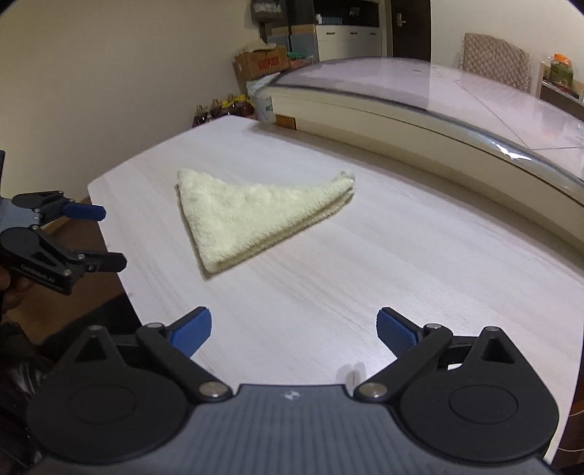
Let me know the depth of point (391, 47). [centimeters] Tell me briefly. The z-distance from the camera to point (391, 47) is 258.2 centimeters.
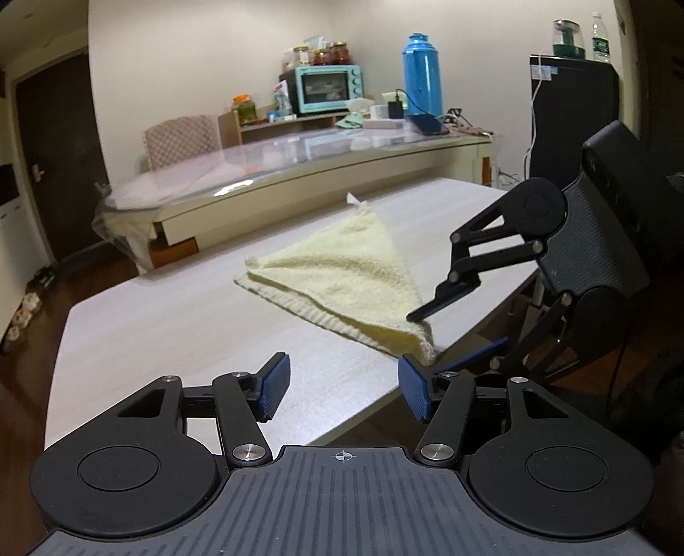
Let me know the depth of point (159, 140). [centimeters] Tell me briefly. The z-distance from the camera to point (159, 140) is 139.0 centimeters.
